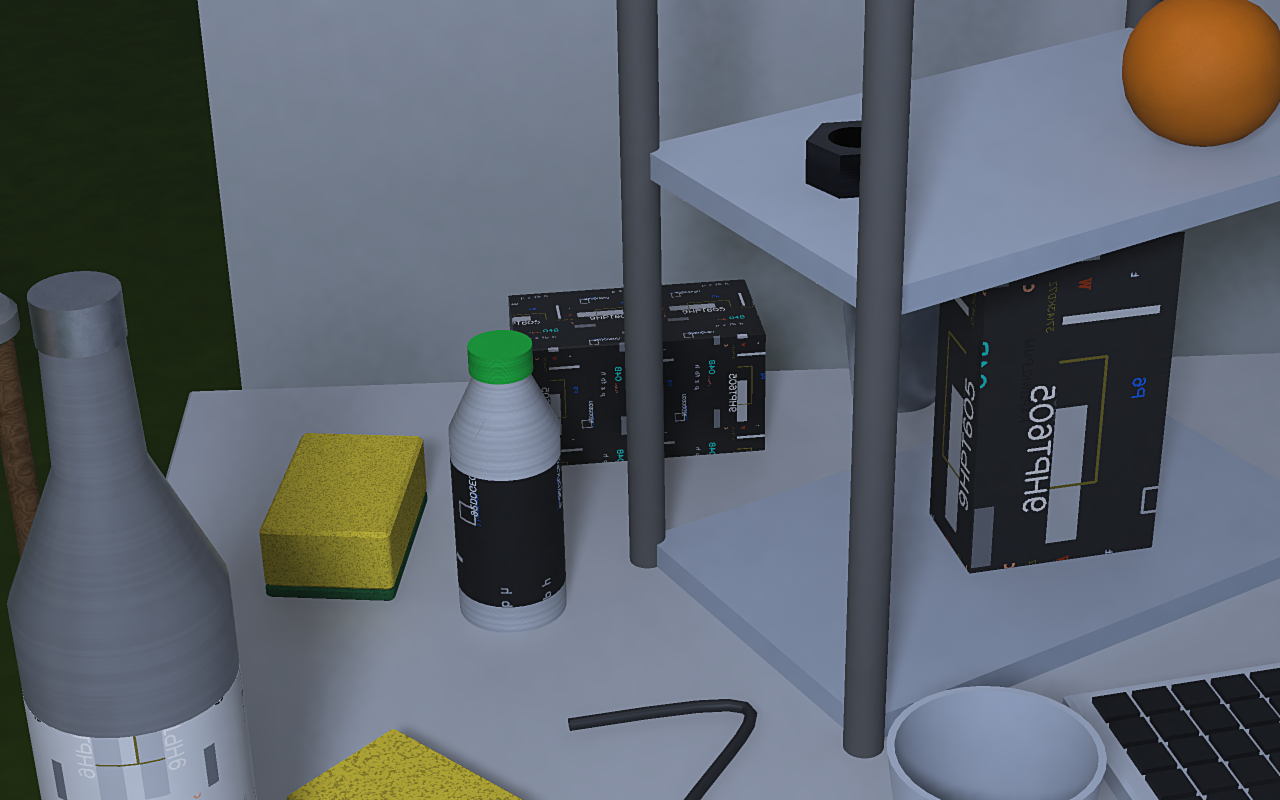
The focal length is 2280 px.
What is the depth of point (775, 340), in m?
1.599
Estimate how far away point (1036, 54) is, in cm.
114.5
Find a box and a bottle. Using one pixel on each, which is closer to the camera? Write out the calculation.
Box: at (694, 368), depth ≈ 121.7 cm
Bottle: at (119, 587), depth ≈ 75.9 cm
Compare the depths: 75.9 < 121.7
Closer to the camera: bottle
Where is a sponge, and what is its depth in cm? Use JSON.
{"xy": [344, 517], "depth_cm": 111.7}
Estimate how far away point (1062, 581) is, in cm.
110.2
